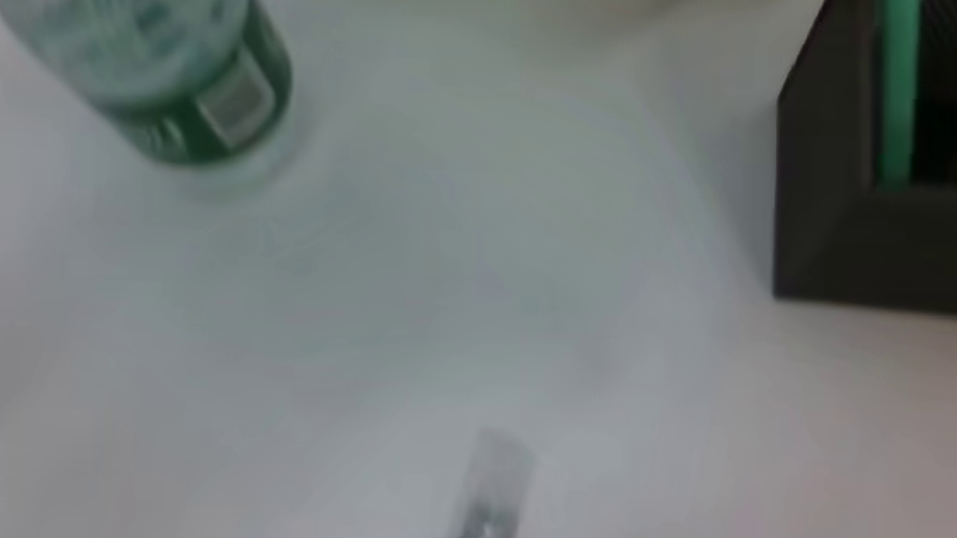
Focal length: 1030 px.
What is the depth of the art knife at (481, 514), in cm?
29.7
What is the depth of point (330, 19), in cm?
36.7
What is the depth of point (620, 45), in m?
0.35
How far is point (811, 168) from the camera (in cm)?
27.7
